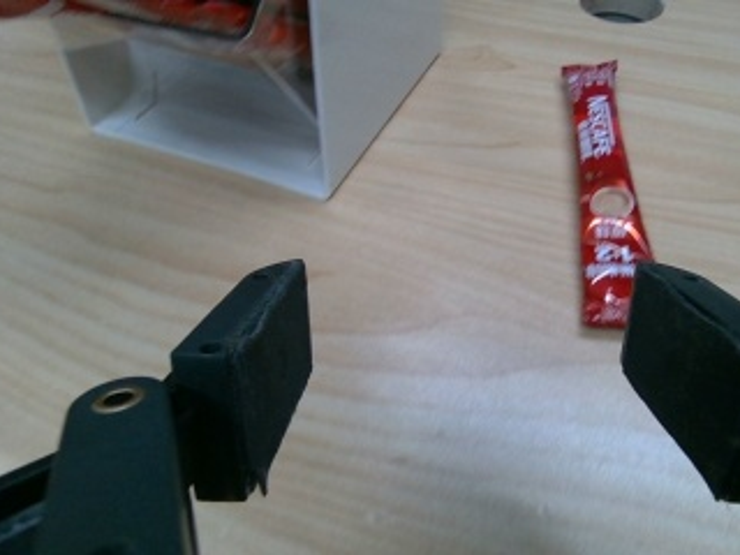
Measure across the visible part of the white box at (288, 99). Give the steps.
Real size: about 15.5 cm
Edges: (79, 99), (403, 99)
Size in the image = 403 - 79 = 324 px
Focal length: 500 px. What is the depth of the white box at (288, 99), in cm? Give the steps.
Distance from the camera = focal length * real size / size in the image = 500 * 15.5 / 324 = 23.9 cm
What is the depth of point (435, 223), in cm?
20.2
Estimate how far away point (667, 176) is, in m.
0.214
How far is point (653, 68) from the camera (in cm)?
26.3
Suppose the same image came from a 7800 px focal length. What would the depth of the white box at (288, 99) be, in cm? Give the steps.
Distance from the camera = focal length * real size / size in the image = 7800 * 15.5 / 324 = 373.1 cm
